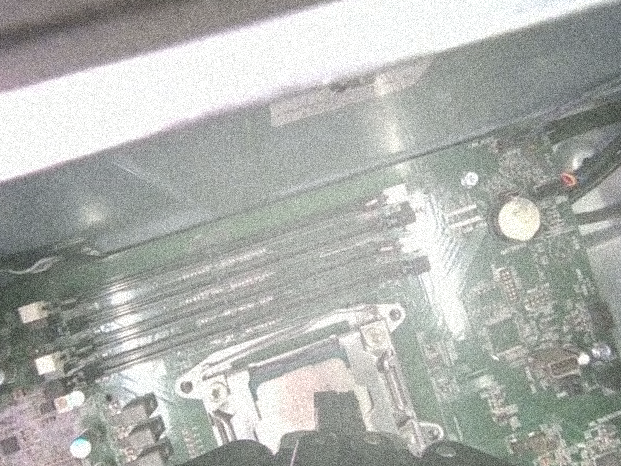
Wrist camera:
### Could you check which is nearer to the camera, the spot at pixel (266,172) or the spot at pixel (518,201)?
the spot at pixel (266,172)

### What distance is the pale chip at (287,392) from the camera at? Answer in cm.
17.3 centimeters

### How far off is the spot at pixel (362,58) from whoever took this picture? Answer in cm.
3.6 centimeters

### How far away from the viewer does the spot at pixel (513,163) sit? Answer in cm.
19.5 centimeters

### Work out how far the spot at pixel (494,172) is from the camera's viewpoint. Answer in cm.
19.4 centimeters

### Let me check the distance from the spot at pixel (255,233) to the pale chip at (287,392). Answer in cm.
6.7 centimeters

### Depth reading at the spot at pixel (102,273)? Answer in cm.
17.6 centimeters

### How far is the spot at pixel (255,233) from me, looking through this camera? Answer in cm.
18.2 centimeters

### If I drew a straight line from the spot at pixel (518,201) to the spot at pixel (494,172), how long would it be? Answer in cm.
1.7 centimeters

